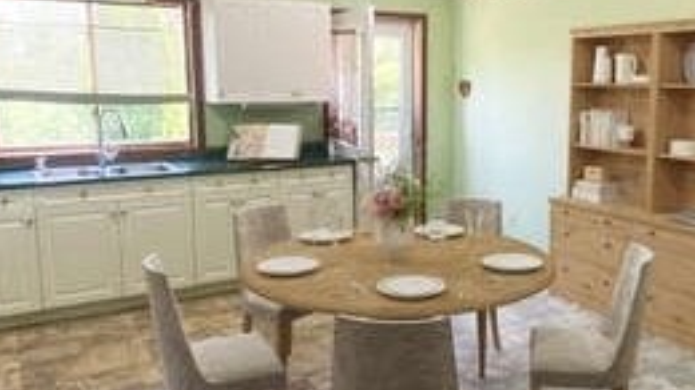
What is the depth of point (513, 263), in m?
3.014
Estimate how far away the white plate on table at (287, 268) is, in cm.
295.4
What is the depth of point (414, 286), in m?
2.670
